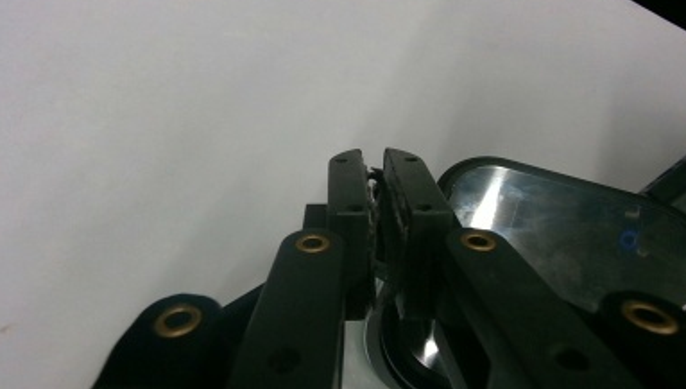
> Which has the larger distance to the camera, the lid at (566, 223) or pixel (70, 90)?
pixel (70, 90)
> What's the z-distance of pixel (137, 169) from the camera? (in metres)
0.192 m
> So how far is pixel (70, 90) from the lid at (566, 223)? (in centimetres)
23.2 cm
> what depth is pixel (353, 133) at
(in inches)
9.1 in
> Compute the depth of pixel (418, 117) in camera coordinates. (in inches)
9.8 in
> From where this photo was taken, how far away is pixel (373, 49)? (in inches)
10.4 in
